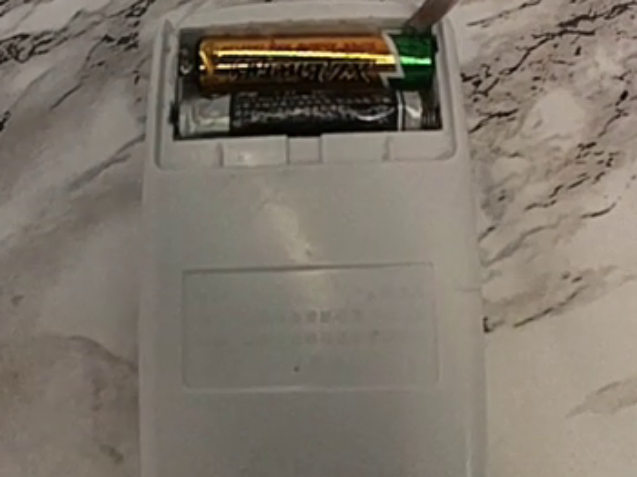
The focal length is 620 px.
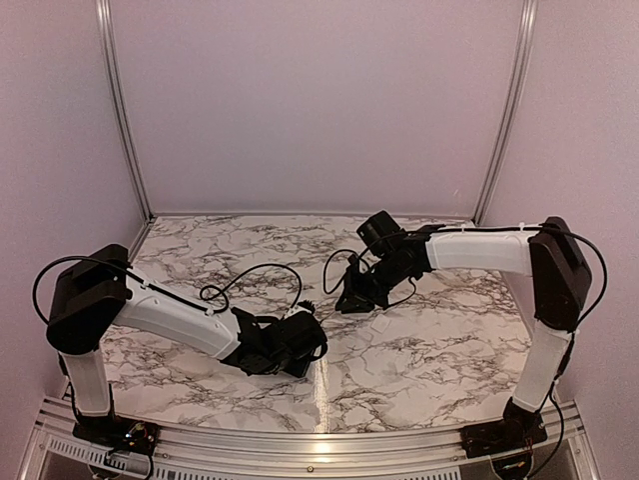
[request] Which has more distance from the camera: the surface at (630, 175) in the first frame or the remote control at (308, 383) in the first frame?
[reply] the surface at (630, 175) in the first frame
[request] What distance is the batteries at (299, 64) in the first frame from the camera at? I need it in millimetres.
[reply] approx. 102 mm
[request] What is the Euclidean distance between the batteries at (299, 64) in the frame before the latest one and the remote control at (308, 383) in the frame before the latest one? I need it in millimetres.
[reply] approx. 52 mm
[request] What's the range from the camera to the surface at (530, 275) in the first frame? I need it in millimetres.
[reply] approx. 107 mm
